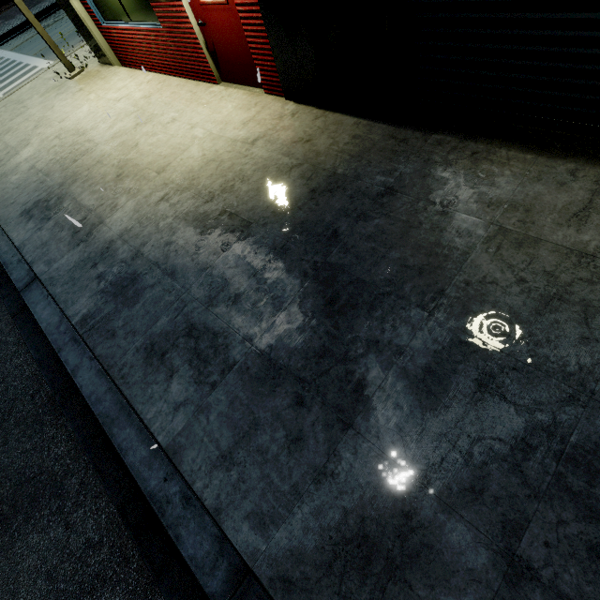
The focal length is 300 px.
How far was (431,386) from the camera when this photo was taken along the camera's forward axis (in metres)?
2.50

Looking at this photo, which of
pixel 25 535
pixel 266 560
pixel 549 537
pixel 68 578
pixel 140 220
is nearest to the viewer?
pixel 549 537

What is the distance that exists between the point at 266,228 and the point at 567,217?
3.21 metres

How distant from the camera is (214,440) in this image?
274cm

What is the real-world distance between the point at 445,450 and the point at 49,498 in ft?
13.0

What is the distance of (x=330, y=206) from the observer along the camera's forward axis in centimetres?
382

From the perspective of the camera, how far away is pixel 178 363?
3.24 metres

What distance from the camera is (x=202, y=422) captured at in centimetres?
286

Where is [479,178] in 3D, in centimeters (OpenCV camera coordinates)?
(206, -139, 344)

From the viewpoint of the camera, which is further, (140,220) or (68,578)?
(140,220)

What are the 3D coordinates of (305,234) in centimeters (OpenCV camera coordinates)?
(6, -80, 369)

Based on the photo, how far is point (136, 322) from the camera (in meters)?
3.69

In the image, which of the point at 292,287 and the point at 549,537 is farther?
the point at 292,287

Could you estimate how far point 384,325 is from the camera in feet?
9.40

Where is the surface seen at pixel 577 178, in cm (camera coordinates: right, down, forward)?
(289, -126, 312)

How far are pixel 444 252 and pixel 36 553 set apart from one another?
5012 mm

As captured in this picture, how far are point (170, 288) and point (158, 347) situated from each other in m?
0.80

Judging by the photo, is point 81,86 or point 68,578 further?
point 81,86

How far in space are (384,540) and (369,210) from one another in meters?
3.16

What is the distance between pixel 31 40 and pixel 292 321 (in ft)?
73.4

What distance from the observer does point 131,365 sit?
3391 mm

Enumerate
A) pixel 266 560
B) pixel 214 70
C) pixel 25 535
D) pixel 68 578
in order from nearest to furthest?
pixel 266 560 < pixel 68 578 < pixel 25 535 < pixel 214 70

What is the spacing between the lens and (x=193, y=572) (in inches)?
89.7
